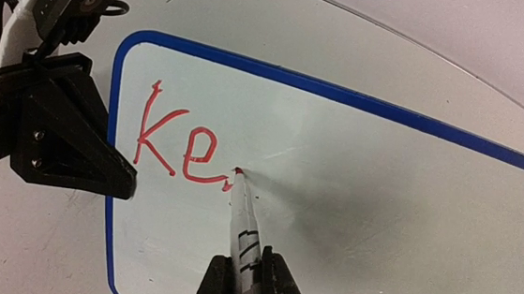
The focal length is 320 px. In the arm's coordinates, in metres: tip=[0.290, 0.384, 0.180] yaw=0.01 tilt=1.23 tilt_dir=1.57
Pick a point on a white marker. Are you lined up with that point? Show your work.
White marker: at (247, 233)
Going straight down, the gripper lands at: (252, 268)
Gap right in the picture: about -0.002 m
Gap up in the picture: about 0.013 m
Picture right, in the arm's axes = (cos(yaw), sin(yaw)) = (cos(0.01), sin(0.01)) = (1.000, 0.010)
Picture up, in the arm's axes = (-sin(yaw), cos(yaw)) = (-0.010, 1.000)
Move = gap right * picture right + gap up * picture up = -0.002 * (1.000, 0.010) + 0.013 * (-0.010, 1.000) = (-0.002, 0.013) m
New position = tip + move = (0.290, 0.384) + (-0.002, 0.013) = (0.288, 0.397) m
Distance to move = sqrt((-0.002)^2 + 0.013^2) = 0.013 m
Lined up (within 0.02 m)? 0.013 < 0.02, so yes
